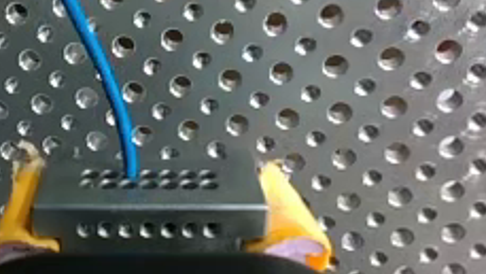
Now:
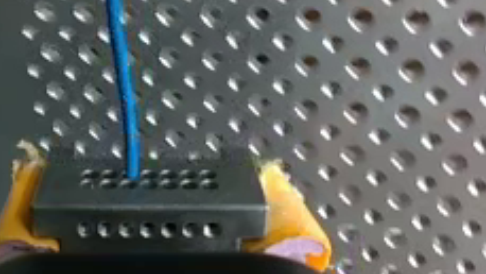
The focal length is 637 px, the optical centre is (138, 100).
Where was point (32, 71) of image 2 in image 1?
out of view
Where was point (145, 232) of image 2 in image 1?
moved
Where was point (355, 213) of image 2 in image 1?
hidden
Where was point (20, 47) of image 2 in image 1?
out of view
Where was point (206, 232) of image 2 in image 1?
moved
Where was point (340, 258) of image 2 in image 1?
out of view
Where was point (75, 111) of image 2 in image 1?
out of view
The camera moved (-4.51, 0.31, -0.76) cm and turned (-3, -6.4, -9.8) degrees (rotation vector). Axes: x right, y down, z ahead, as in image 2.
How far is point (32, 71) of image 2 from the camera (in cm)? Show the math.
Match in image 1: out of view, so can't triangulate
Depth ≈ 31.9 cm
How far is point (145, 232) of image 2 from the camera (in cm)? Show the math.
Match in image 1: it moved, so can't triangulate
Depth ≈ 11.0 cm
